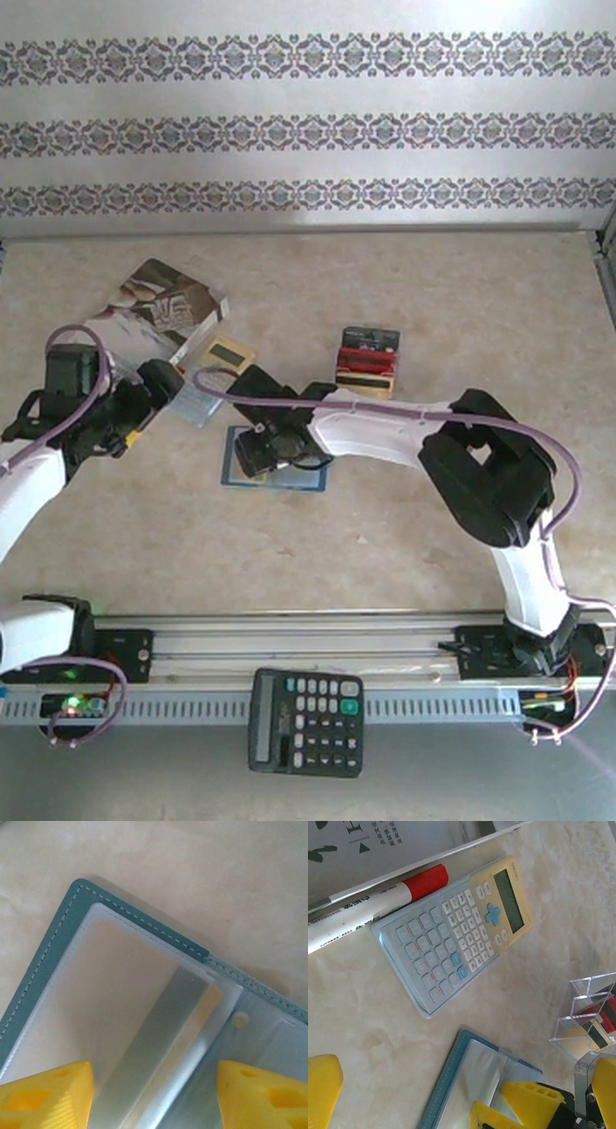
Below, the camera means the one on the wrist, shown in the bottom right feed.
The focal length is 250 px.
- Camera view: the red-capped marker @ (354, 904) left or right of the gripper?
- left
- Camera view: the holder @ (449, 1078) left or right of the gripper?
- left
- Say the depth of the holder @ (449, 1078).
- 8.8 inches
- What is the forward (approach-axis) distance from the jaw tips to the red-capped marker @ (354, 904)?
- 3.5 inches
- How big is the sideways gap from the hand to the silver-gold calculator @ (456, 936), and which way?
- left by 0.3 inches
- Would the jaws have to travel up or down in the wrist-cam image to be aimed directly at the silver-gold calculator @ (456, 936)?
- up
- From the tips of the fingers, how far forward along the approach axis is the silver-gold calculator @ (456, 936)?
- 5.1 inches
